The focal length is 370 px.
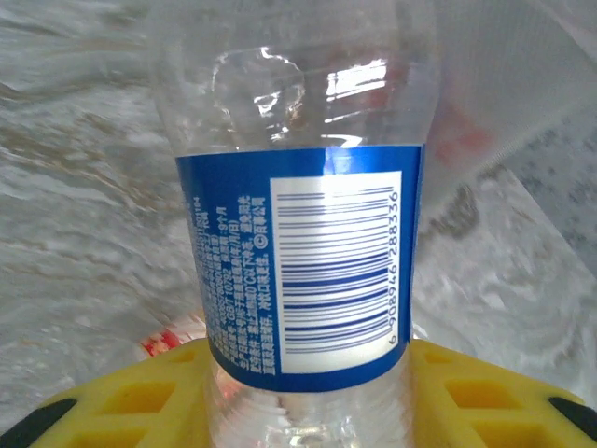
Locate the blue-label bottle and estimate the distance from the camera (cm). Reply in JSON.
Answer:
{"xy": [303, 262], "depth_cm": 6.0}

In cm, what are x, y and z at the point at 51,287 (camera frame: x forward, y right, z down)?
(25.8, -17.9, 4.4)

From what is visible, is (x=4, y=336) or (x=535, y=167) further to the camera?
(x=535, y=167)

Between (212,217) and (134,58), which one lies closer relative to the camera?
(212,217)

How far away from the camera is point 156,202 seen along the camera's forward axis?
0.321 m

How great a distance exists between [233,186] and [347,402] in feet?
0.151

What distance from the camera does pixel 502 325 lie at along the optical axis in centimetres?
41.7

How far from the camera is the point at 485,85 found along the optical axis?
0.729 ft

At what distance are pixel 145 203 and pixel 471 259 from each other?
37.4 centimetres

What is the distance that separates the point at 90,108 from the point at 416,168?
0.362 meters

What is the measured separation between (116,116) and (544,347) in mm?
532

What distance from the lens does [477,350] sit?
38.5 cm

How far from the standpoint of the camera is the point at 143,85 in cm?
37.7

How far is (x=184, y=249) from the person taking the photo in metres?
0.311

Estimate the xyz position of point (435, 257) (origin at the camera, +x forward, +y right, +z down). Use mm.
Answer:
(426, 154, 38)

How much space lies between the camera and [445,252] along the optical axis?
437 millimetres

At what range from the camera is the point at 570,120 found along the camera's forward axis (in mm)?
582
